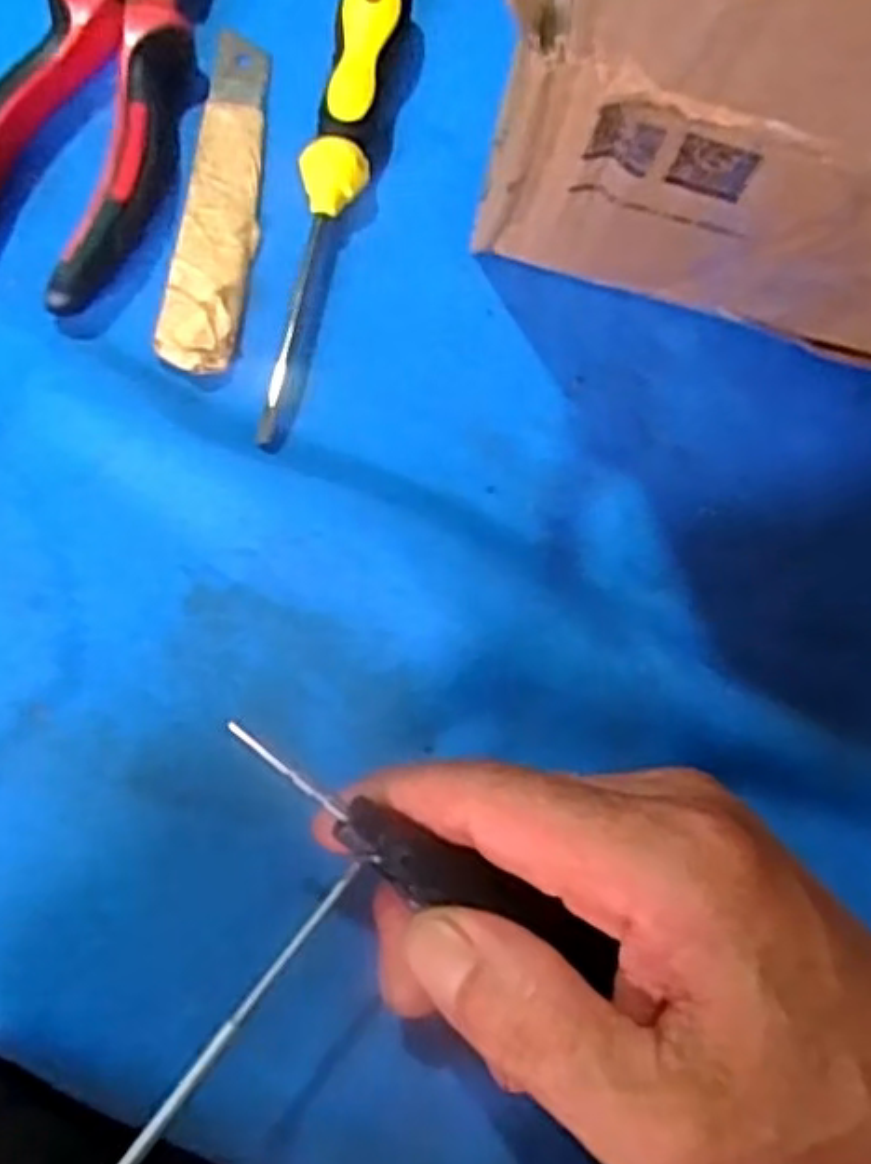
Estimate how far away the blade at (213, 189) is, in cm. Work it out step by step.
Opposite edges: (260, 49), (187, 375)
Actual size ≈ 10.1 cm
Size in the image = √((260 - 187)² + (375 - 49)²) = 334 px
Focal length ≈ 1120 px
Depth = focal length · actual size / size in the image = 1120 · 10.1 / 334 = 33.9 cm
